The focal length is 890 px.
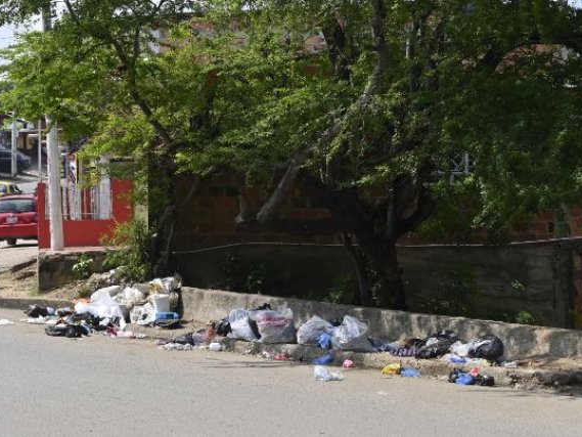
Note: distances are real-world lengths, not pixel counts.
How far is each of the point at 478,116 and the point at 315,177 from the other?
304 centimetres

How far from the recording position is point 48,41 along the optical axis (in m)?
12.3

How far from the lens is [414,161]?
10.3m

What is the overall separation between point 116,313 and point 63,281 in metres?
2.88

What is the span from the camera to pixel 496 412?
7674 mm

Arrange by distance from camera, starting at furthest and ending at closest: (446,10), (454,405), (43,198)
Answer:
1. (43,198)
2. (446,10)
3. (454,405)

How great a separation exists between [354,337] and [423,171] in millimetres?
2207

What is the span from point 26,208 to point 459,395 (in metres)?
20.0

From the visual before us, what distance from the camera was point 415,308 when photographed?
546 inches

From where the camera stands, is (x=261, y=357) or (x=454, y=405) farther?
(x=261, y=357)

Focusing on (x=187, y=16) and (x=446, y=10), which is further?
(x=187, y=16)

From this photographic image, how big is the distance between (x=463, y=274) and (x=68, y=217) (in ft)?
29.7

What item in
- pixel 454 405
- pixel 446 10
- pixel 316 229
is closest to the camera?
pixel 454 405

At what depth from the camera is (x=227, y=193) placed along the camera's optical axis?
1569 centimetres

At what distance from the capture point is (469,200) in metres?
11.3

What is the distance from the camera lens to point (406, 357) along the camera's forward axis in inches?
388

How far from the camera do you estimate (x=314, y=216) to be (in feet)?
50.5

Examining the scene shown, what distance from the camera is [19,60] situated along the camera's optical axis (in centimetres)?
1257

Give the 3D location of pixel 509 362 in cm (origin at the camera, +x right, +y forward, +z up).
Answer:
(229, 934, -151)

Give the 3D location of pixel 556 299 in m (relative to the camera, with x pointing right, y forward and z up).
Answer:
(4.25, 14.26, -1.29)

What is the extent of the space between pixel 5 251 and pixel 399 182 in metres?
14.7

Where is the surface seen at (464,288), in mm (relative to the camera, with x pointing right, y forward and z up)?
(2630, 13516, -1052)

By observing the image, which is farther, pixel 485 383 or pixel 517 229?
pixel 517 229
